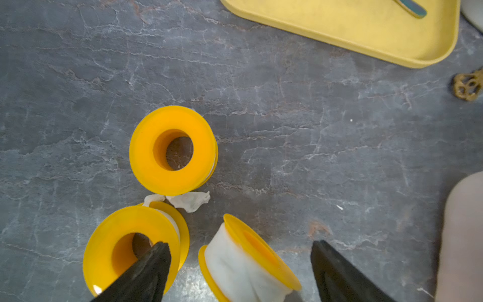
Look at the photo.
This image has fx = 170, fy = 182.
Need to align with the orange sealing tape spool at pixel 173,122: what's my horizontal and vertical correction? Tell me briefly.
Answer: It needs 4.6 centimetres left and 5.3 centimetres up.
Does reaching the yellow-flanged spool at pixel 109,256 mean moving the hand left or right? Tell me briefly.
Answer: Looks like left.
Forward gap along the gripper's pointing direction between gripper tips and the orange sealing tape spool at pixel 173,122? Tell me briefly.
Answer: 5.2 centimetres along the approach axis.
